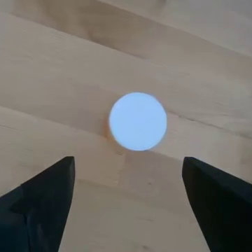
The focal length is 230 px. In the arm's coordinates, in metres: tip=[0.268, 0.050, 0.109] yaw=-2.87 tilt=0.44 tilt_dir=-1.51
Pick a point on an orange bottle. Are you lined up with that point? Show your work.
Orange bottle: at (137, 122)
Where the gripper would land: (108, 150)
Error right in the picture: about 0.016 m
Error up in the picture: about 0.024 m
Picture right, in the arm's axes = (cos(yaw), sin(yaw)) = (cos(-2.87), sin(-2.87)) = (-0.963, -0.268)
Picture up, in the arm's axes = (-sin(yaw), cos(yaw)) = (0.268, -0.963)
Move = error right * picture right + error up * picture up = 0.016 * (-0.963, -0.268) + 0.024 * (0.268, -0.963) = (-0.009, -0.027) m
Goal = tip + move = (0.268, 0.050) + (-0.009, -0.027) = (0.259, 0.023) m
Distance to move = sqrt((-0.009)^2 + (-0.027)^2) = 0.028 m
Lined up (within 0.02 m)? 0.028 >= 0.02, so no
